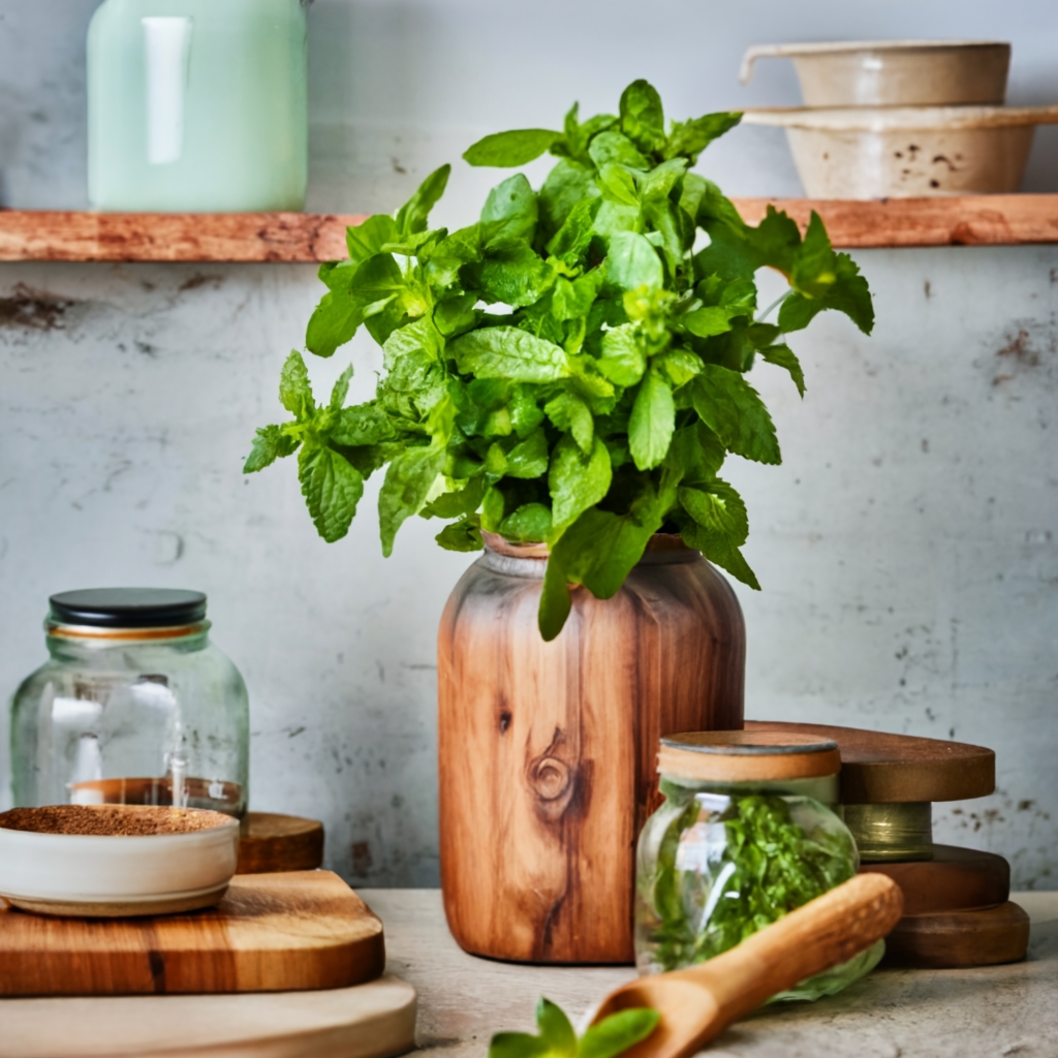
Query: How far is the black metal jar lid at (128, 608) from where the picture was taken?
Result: around 112.5cm
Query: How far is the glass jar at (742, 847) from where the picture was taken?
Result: around 95.6cm
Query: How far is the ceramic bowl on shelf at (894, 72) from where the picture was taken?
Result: around 116.9cm
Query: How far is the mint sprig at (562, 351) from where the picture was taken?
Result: around 99.1cm
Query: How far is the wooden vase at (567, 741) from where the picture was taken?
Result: around 103.4cm
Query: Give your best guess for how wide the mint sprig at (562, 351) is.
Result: around 30.1cm
